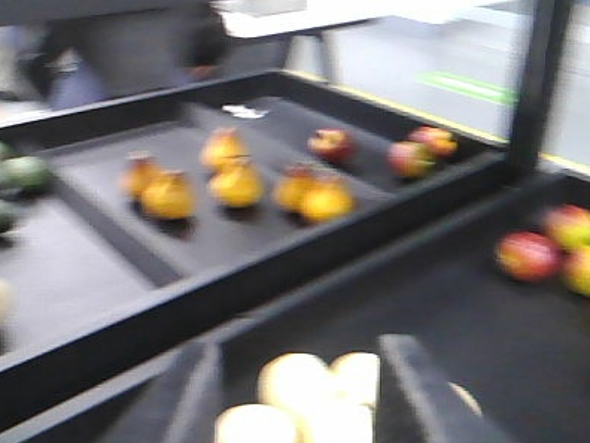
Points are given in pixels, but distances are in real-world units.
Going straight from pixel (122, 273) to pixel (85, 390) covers 0.29 m.
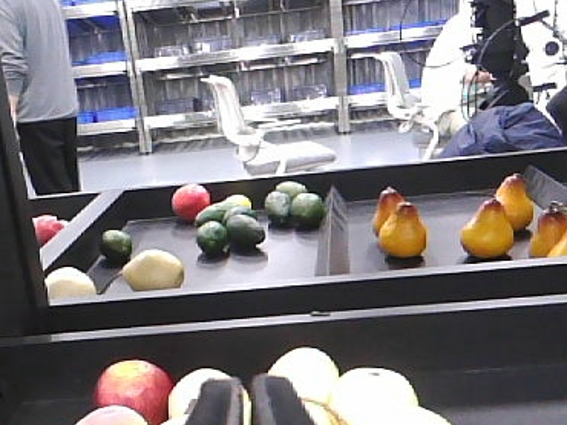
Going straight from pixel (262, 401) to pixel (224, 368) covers 0.73 m.
